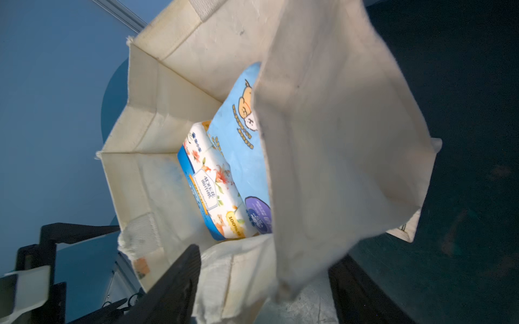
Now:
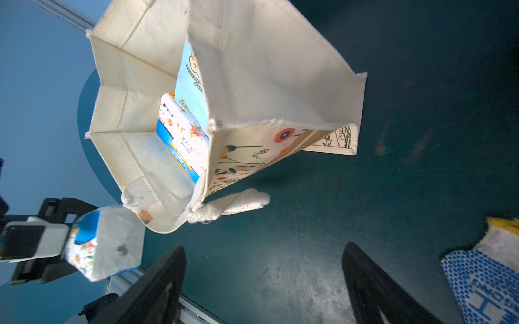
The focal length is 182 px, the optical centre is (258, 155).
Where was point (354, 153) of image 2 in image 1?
[410, 240]
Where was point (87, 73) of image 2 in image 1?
[116, 65]
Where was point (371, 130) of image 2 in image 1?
[437, 217]
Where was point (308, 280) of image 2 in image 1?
out of view
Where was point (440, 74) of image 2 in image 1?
out of view
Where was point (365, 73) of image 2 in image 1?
[440, 140]
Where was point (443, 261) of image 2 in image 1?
out of view
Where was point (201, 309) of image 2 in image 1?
out of view
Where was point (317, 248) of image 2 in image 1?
out of view
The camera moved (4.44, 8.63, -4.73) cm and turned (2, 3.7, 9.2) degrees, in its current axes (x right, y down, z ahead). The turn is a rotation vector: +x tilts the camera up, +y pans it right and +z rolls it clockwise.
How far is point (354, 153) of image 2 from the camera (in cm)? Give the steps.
Match in image 1: (410, 240)
Lens distortion: small, but non-square pixels can throw off triangulation
Depth ≈ 30.7 cm
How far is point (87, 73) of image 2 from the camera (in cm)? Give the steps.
Match in image 1: (116, 65)
Lens distortion: small, but non-square pixels can throw off triangulation
Depth ≈ 63.2 cm
